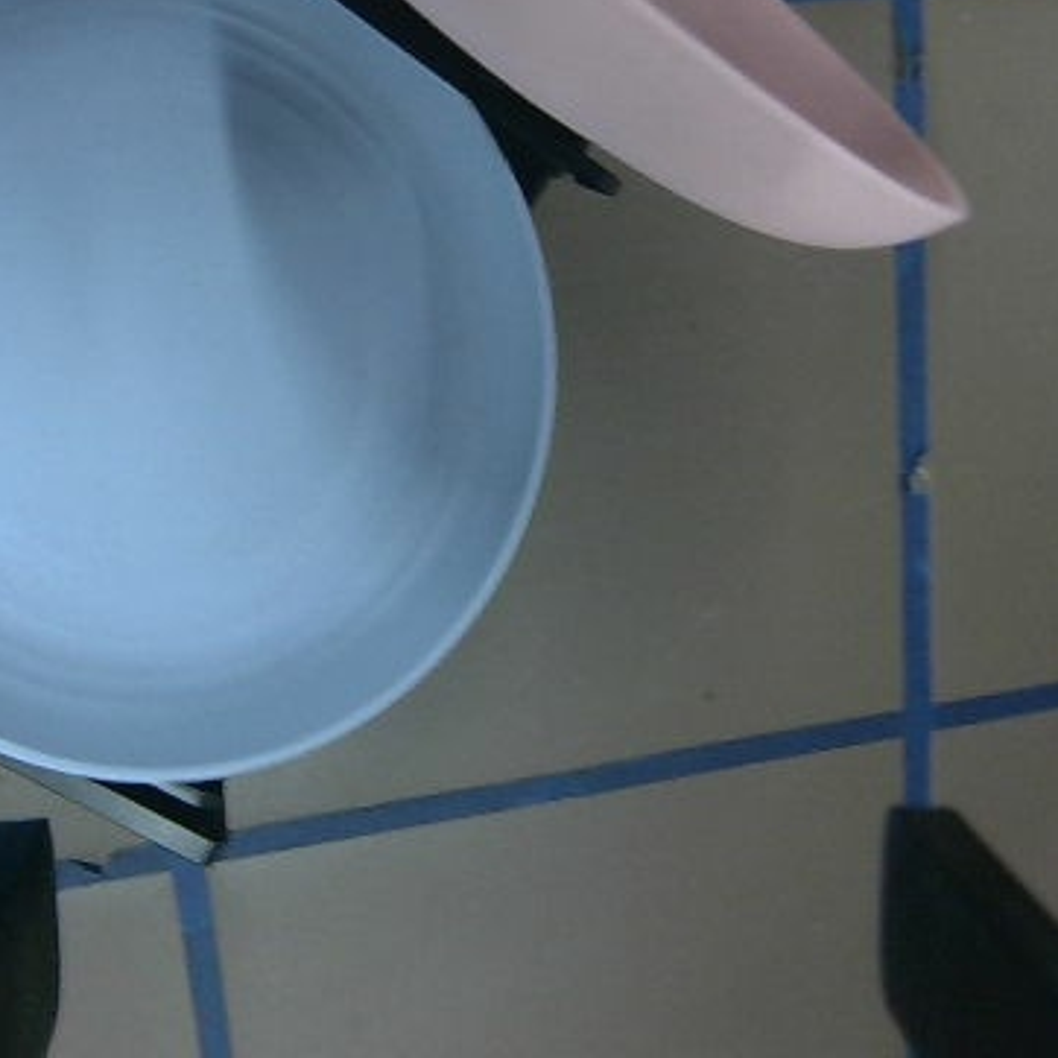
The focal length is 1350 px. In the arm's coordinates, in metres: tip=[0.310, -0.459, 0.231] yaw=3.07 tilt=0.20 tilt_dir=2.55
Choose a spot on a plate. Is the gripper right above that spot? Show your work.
Plate: at (141, 314)
Where the gripper would land: (265, 423)
Error right in the picture ≈ -0.031 m
Error up in the picture ≈ 0.030 m
Picture right, in the arm's axes = (cos(yaw), sin(yaw)) = (cos(3.07), sin(3.07)) = (-0.997, 0.072)
Picture up, in the arm's axes = (-sin(yaw), cos(yaw)) = (-0.072, -0.997)
Move = error right * picture right + error up * picture up = -0.031 * (-0.997, 0.072) + 0.030 * (-0.072, -0.997) = (0.029, -0.032) m
Target = tip + move = (0.310, -0.459) + (0.029, -0.032) = (0.339, -0.491) m
Length of the move = sqrt(0.029^2 + (-0.032)^2) = 0.043 m
Lined up (within 0.02 m)? 0.043 >= 0.02, so no
